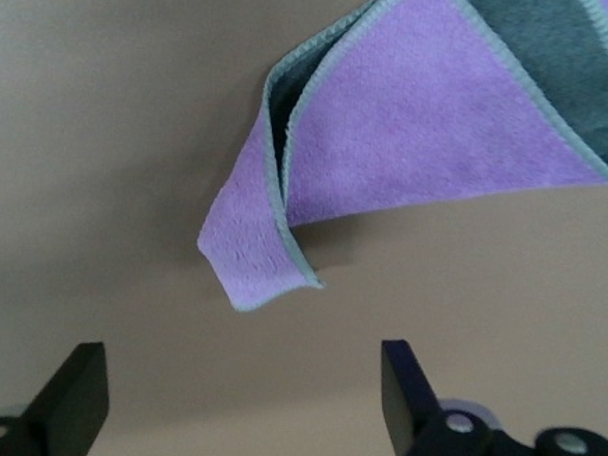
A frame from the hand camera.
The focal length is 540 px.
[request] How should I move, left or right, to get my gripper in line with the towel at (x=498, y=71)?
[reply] right
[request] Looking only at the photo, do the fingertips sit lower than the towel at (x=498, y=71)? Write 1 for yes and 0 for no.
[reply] 1
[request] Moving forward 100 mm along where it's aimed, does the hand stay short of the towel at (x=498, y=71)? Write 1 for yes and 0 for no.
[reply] 0
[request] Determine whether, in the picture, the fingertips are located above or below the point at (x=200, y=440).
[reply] above
